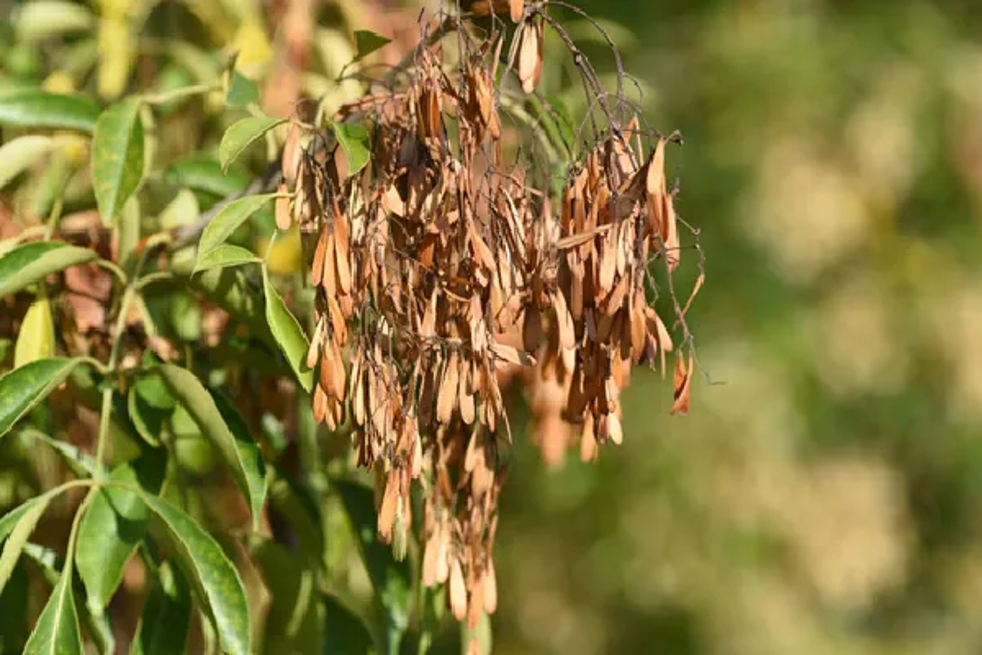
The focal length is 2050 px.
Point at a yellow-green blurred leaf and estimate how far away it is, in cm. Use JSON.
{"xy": [35, 334], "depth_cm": 97.7}
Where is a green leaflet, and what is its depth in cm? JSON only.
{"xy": [221, 433], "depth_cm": 91.1}
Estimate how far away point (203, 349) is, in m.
1.047
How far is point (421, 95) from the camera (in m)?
0.877
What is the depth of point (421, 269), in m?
0.877
